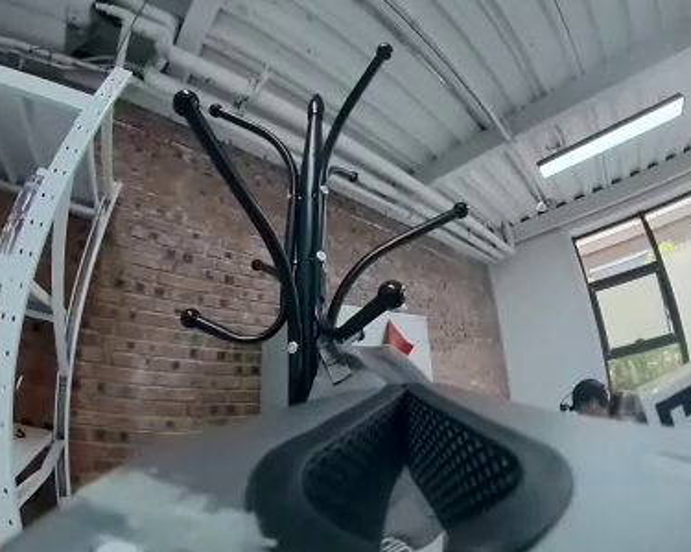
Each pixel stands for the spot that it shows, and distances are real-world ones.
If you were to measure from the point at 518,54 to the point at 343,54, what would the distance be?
103.5 cm

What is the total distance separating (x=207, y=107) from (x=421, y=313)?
198.1 centimetres

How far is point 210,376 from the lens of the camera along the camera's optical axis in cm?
111.0

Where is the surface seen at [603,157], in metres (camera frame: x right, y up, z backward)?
(2.449, 1.061, -1.885)

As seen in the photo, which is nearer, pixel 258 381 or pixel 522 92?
pixel 258 381

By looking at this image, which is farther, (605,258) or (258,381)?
(605,258)

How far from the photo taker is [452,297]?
8.410 feet

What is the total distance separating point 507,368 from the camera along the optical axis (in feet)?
9.982

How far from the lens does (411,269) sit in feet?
7.369

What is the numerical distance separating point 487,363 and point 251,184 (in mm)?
2754

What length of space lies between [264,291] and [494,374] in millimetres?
2646

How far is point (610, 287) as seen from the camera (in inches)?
97.87

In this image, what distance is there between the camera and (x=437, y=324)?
7.441ft

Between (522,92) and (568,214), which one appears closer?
(522,92)

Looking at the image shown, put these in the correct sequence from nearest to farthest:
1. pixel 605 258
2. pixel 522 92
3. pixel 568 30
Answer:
pixel 568 30 → pixel 522 92 → pixel 605 258

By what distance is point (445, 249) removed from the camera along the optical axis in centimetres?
274.0

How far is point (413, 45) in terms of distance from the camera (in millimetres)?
1188

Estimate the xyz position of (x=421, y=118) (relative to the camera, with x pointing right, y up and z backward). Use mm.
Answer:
(523, 1085, -1693)

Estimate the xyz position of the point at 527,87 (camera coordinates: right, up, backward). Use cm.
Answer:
(119.4, 120.7, -135.4)

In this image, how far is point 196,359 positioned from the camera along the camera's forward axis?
1092 millimetres

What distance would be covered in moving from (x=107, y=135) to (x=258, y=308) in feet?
3.130

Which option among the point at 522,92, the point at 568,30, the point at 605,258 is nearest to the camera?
the point at 568,30

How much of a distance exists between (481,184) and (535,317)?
5.764ft
